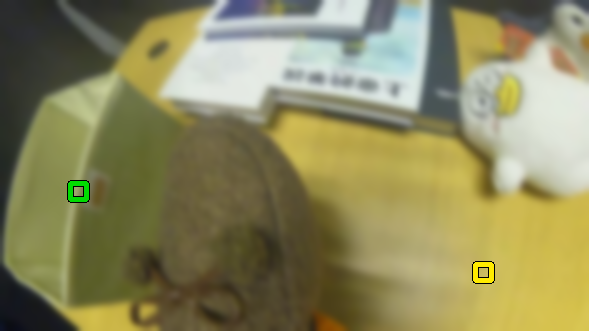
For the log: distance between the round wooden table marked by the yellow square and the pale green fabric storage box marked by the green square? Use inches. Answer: 16.7
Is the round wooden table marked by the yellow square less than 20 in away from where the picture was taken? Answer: Yep
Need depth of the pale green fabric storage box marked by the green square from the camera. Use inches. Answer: 8.6
